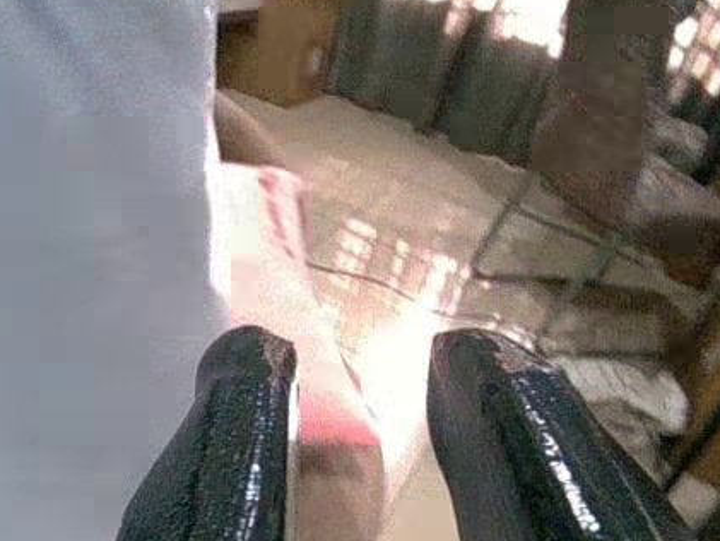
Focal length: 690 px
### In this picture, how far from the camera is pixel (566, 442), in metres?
0.067 metres

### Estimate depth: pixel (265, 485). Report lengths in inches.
2.5 inches

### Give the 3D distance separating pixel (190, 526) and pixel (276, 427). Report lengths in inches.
0.6 inches

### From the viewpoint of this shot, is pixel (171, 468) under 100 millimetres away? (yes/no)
yes

